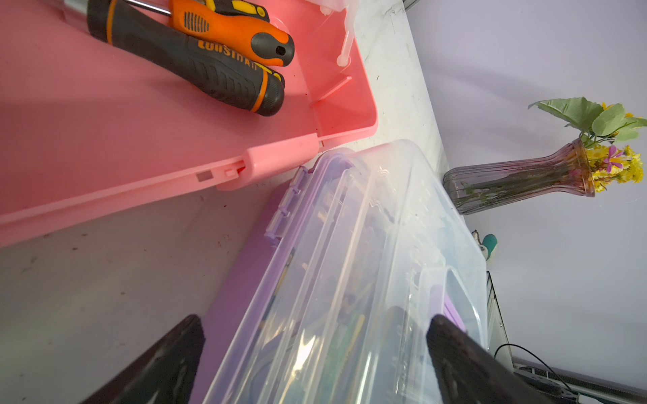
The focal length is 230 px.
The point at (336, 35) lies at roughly 21.7 cm from the camera.
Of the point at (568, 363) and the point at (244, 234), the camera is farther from the point at (568, 363).
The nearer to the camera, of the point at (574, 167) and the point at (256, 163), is the point at (256, 163).
